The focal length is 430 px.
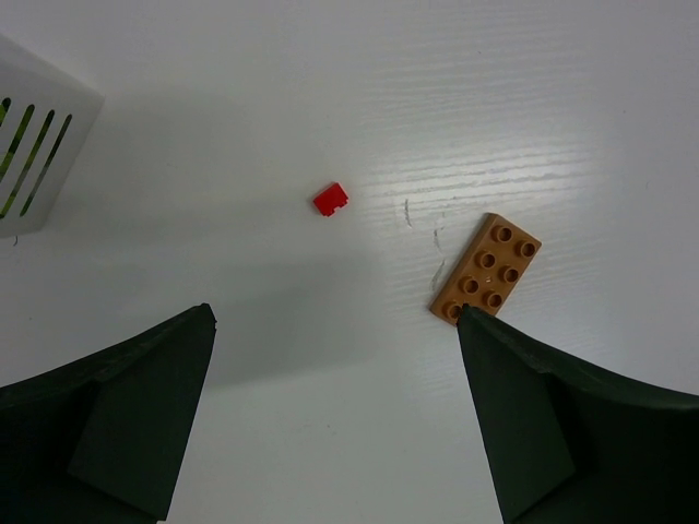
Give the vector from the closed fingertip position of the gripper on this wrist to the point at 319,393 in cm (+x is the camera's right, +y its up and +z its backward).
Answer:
(-1.3, -5.6, -9.3)

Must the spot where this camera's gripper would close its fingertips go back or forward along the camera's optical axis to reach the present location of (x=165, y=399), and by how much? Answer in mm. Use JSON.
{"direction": "back", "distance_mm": 37}

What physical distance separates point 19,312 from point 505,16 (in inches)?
11.34

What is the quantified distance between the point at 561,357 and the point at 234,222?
169mm

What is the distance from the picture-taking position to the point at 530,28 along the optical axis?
21.7 cm

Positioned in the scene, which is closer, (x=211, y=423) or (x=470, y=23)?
(x=470, y=23)

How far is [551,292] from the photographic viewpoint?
0.810ft

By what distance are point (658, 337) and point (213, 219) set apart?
271mm

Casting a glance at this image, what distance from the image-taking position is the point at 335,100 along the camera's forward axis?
0.699 ft

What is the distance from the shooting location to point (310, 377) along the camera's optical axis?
0.786 feet

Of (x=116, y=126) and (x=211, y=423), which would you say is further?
(x=211, y=423)

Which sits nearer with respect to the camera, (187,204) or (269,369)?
(187,204)

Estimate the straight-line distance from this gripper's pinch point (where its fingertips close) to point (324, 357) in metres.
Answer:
0.096

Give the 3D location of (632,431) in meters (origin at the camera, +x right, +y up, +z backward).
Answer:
(0.038, -0.023, -0.058)

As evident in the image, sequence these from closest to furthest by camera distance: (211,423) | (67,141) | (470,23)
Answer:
(67,141) → (470,23) → (211,423)

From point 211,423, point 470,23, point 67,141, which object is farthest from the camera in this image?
point 211,423

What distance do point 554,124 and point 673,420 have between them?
0.695ft

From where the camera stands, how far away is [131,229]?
0.700 ft

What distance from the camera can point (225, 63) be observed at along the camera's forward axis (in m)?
0.204

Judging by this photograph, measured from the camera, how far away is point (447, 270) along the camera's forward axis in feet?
0.776

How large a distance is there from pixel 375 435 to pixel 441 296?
0.301 ft

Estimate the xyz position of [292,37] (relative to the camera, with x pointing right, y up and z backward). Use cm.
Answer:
(-3.0, 10.8, -20.5)

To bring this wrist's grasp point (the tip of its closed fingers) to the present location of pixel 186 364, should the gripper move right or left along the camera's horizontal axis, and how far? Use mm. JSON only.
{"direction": "left", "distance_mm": 43}

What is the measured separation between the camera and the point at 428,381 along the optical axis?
249 millimetres

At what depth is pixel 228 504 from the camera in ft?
0.817

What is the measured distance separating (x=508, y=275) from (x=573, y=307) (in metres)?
0.052

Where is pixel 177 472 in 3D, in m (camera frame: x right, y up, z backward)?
(-0.050, -0.060, -0.121)
